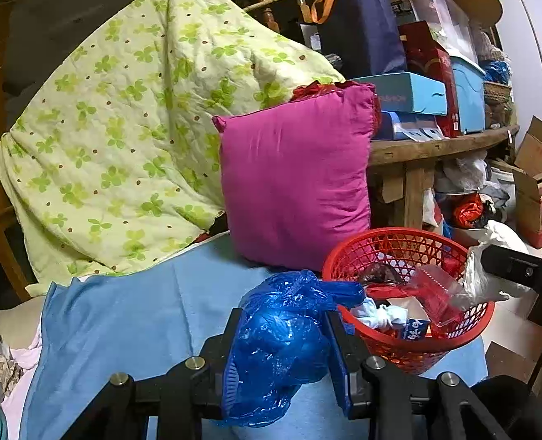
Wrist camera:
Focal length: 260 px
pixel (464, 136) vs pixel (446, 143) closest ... pixel (446, 143)
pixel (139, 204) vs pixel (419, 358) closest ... pixel (419, 358)
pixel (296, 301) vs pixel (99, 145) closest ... pixel (296, 301)
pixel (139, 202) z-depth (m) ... 0.944
